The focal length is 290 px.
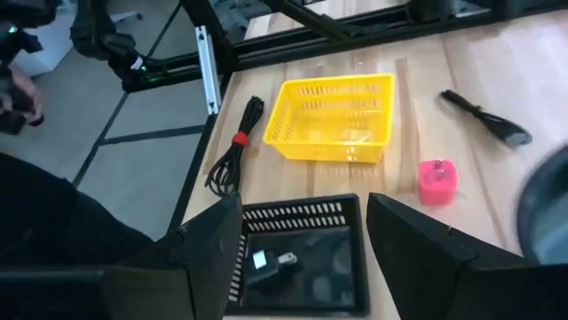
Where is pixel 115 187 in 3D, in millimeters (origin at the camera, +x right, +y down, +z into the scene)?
(-1031, 177, 1781)

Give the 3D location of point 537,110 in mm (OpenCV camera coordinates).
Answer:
(296, -55, 332)

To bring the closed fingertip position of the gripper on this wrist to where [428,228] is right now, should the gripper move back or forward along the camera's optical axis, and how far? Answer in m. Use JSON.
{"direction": "back", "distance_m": 0.033}

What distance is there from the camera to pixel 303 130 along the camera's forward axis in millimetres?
431

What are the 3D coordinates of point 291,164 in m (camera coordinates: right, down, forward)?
(0.013, 0.008, 0.404)

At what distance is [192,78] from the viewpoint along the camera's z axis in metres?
0.616

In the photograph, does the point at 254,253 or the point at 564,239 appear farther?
the point at 254,253

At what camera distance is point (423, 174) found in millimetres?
294

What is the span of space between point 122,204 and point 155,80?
4.235ft

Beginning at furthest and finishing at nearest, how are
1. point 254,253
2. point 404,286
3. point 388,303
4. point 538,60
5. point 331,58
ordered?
1. point 331,58
2. point 538,60
3. point 254,253
4. point 388,303
5. point 404,286

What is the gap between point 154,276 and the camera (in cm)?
4.5

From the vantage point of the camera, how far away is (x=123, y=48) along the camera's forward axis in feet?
1.898

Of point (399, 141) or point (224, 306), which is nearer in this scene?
point (224, 306)

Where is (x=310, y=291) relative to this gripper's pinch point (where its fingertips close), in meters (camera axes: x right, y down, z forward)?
(0.018, 0.118, 0.189)

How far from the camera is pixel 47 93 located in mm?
2993

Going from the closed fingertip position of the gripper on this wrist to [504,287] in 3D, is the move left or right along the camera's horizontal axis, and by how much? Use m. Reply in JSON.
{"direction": "right", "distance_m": 0.028}

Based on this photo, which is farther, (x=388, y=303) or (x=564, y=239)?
(x=388, y=303)

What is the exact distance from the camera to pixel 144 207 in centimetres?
160.3

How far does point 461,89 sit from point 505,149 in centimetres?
10.4

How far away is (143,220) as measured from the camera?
61.14 inches

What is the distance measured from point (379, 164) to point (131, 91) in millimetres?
583

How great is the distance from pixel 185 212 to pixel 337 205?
0.232 metres

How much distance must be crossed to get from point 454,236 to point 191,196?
1.319 ft

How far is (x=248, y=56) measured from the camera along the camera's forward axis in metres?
0.567

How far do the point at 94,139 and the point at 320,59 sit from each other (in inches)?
87.65

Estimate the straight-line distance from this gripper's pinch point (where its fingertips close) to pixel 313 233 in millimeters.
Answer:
233

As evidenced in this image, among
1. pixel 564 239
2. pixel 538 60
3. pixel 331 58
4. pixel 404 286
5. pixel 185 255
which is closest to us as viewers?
pixel 185 255
